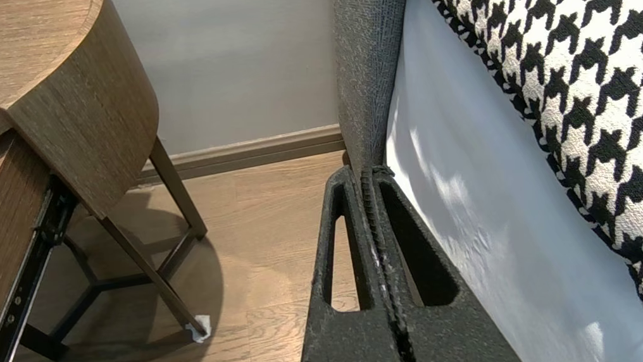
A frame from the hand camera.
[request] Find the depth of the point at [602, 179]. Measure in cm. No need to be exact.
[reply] 16 cm.
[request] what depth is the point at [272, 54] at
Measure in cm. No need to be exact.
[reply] 69 cm.
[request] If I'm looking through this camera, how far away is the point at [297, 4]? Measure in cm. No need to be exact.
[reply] 63 cm.
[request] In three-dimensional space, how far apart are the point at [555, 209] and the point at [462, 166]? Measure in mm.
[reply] 93 mm.
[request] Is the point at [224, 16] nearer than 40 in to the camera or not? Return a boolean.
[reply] True
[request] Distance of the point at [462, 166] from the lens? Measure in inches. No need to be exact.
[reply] 13 in.
